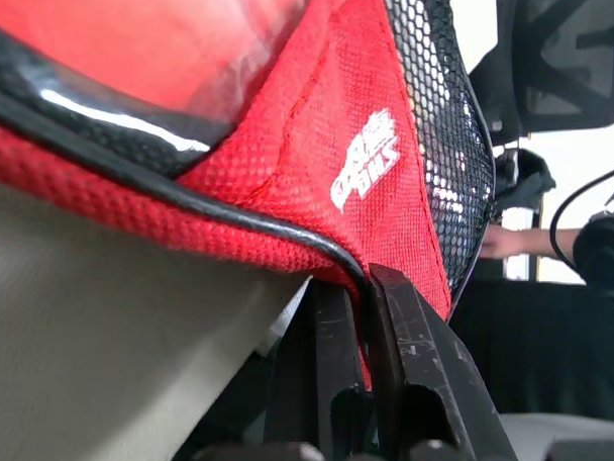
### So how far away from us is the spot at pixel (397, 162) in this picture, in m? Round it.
about 0.13 m

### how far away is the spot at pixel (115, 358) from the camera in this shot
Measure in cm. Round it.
about 9 cm

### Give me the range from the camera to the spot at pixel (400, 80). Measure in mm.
about 128 mm

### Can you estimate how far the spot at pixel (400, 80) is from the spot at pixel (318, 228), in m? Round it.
about 0.08 m

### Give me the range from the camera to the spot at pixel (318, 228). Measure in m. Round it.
about 0.07 m

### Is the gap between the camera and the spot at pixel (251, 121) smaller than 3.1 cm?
nope

